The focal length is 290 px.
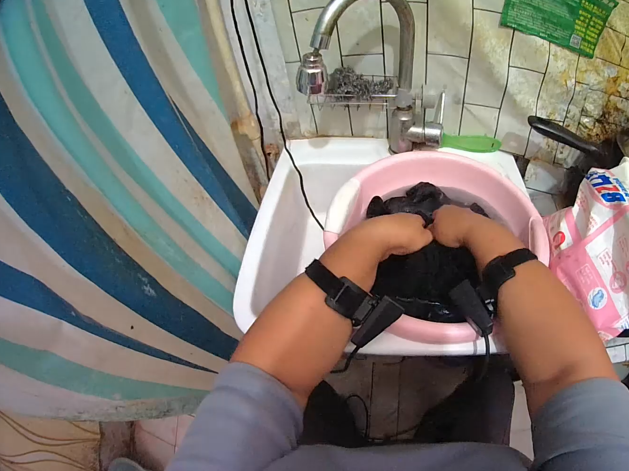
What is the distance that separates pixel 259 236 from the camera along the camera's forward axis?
468mm

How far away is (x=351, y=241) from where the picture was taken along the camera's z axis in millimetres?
321

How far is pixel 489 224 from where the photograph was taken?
31.1 cm

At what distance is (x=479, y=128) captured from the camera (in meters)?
0.48

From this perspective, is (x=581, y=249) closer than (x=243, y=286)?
Yes

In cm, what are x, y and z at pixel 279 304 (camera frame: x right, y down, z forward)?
(-3.9, 7.4, 30.8)

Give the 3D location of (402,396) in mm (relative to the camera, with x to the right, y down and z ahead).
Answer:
(311, 625, 961)

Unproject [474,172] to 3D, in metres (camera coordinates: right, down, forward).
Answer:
(0.276, -0.114, 0.447)

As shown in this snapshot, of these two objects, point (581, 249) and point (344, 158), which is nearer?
point (581, 249)

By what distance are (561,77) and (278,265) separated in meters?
0.63

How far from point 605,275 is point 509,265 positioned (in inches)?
6.66

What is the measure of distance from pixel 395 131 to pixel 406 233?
24.4 centimetres

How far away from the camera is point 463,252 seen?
367 millimetres

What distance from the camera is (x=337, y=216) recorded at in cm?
44.0

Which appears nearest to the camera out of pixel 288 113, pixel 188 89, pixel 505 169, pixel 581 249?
pixel 581 249

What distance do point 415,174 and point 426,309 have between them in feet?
0.81

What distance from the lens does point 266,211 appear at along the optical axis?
0.50 m

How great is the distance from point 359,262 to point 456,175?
29.8 cm

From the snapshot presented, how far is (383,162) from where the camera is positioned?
494mm

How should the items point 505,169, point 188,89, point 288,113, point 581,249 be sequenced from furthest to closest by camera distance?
point 288,113 > point 505,169 > point 188,89 > point 581,249

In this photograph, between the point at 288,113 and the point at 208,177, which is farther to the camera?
the point at 288,113

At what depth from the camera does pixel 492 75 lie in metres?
0.38

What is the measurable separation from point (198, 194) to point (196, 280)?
0.12m
